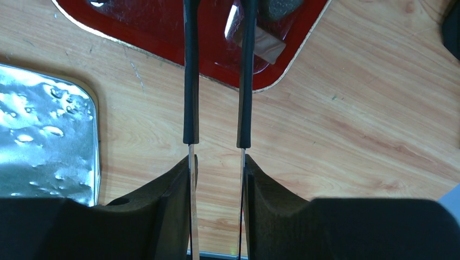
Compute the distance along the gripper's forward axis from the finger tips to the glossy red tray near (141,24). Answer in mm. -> About 83 mm
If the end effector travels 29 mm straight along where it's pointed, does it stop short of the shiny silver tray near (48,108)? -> Yes
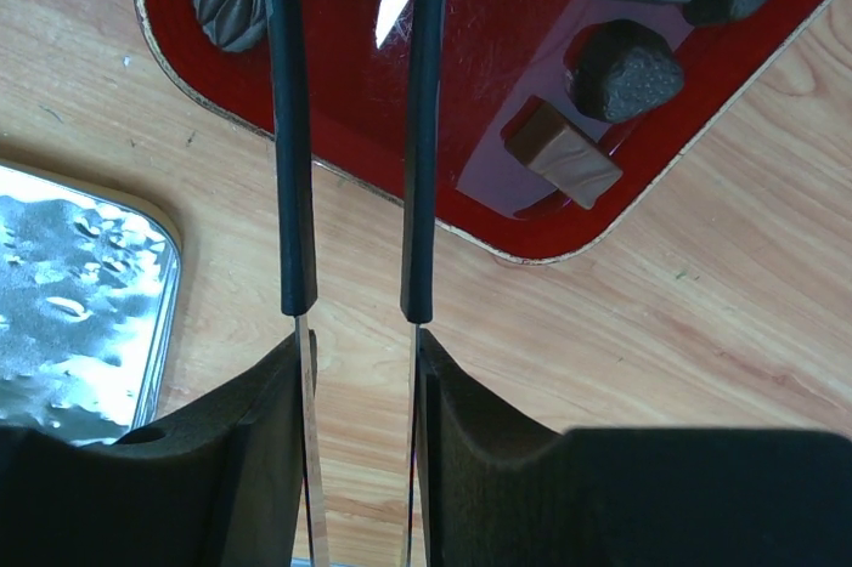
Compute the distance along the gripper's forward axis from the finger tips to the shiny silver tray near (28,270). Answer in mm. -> About 40 mm
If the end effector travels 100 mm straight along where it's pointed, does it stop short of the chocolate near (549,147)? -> No
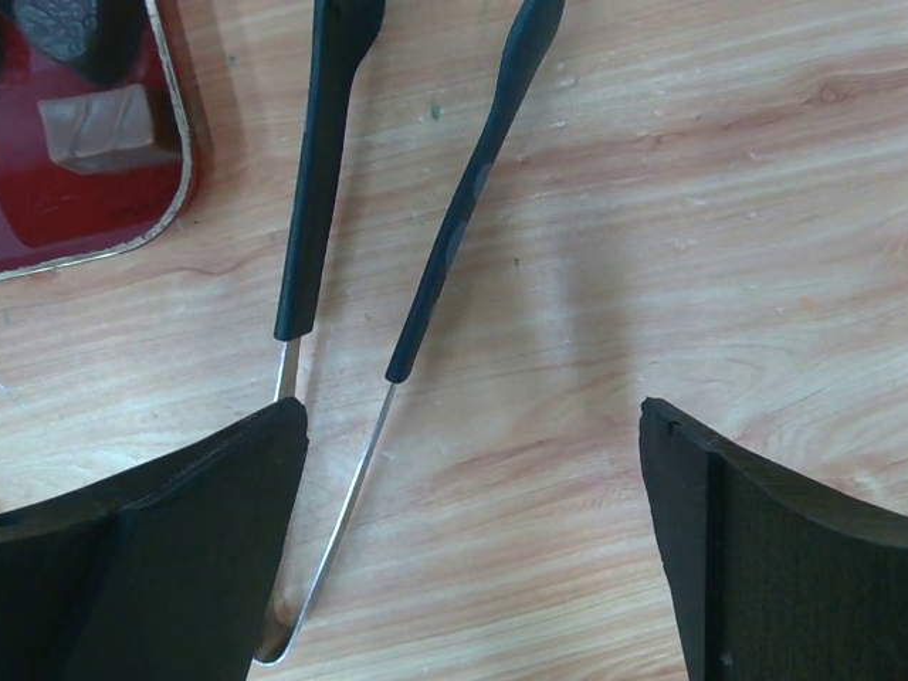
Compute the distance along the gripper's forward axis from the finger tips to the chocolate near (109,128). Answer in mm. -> About 81 mm
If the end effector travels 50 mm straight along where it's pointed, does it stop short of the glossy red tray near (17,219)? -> Yes
